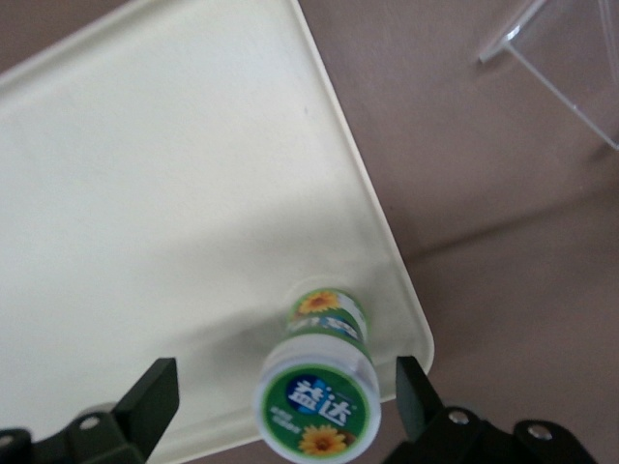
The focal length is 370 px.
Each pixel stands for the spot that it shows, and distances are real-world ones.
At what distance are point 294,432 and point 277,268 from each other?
0.319ft

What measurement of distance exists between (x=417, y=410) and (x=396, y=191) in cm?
13.2

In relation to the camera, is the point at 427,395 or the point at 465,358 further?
the point at 465,358

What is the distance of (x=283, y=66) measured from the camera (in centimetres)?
20.6

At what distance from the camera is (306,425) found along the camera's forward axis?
0.155 metres

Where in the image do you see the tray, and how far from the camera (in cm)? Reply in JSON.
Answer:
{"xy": [145, 193], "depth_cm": 23.0}

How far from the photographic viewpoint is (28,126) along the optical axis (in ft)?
0.758

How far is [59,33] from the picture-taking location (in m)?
0.219

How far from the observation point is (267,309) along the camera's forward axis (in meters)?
0.235

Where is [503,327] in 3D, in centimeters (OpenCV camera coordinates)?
(11.4, 5.7, 22.3)

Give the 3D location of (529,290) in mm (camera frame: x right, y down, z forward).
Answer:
(126, 34, 216)

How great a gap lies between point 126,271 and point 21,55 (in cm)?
14.5

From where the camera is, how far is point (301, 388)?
152mm

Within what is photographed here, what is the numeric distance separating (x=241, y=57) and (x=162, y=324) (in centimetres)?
17.5

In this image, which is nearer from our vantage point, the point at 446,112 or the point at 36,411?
the point at 446,112

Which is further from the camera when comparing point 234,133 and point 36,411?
point 36,411

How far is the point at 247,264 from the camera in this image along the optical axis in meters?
0.231

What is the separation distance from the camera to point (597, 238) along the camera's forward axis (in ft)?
0.677
